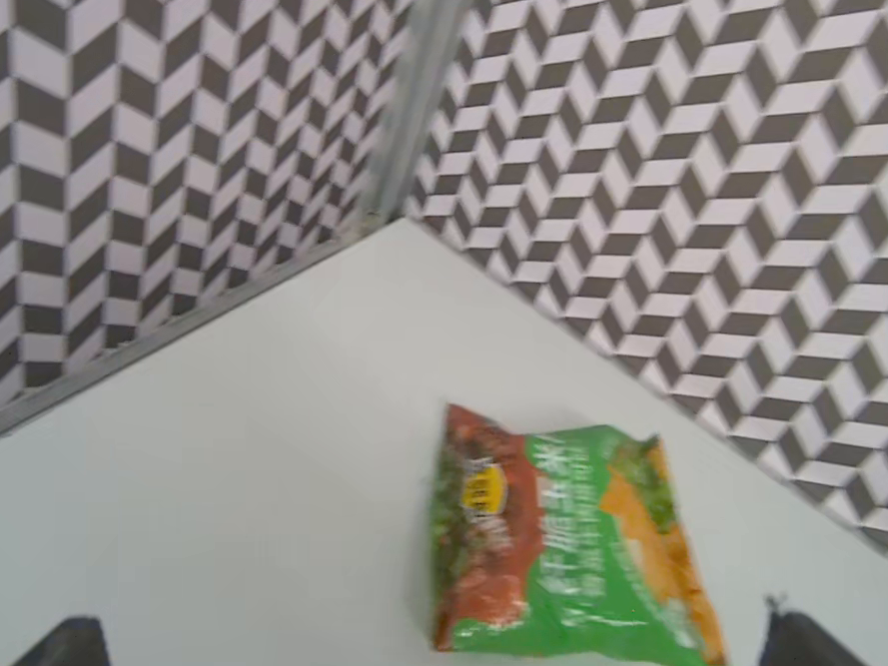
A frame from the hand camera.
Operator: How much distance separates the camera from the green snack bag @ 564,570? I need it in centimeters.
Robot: 31.8 centimeters.
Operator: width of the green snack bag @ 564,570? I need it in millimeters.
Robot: 133 millimeters or so.
